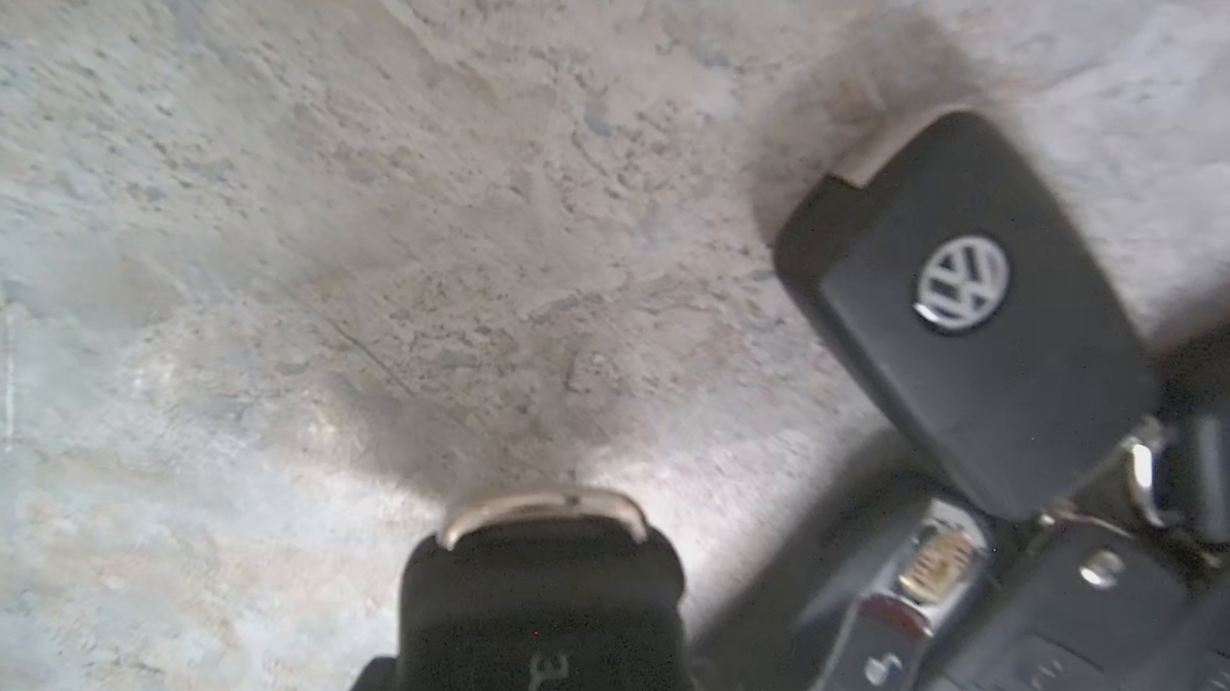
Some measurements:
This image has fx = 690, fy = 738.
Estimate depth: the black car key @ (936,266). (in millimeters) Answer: 90mm.
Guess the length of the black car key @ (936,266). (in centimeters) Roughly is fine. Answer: 6cm.
